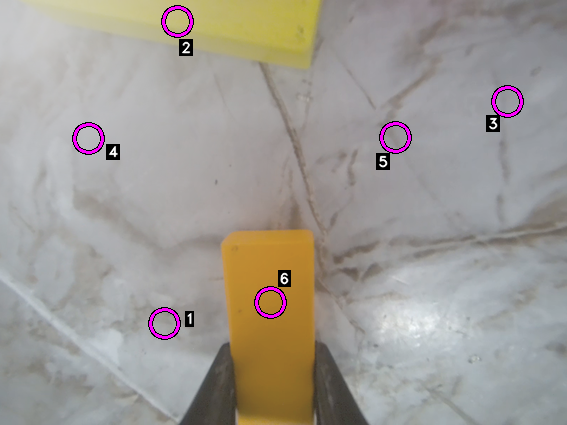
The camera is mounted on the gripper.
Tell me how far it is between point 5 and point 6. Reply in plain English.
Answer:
Roughly 65 millimetres in a straight line.
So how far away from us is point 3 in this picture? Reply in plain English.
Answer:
Estimated at 77 millimetres.
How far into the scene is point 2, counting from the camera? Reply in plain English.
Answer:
69 millimetres, roughly.
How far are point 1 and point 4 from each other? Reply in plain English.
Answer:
79 millimetres or so.
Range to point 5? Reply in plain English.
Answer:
82 millimetres.
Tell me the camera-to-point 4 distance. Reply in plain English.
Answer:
That's 93 millimetres.
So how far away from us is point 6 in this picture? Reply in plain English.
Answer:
I'd say 74 millimetres.
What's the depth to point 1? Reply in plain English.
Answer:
104 millimetres from the camera.
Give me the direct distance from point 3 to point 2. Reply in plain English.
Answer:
About 101 millimetres apart.
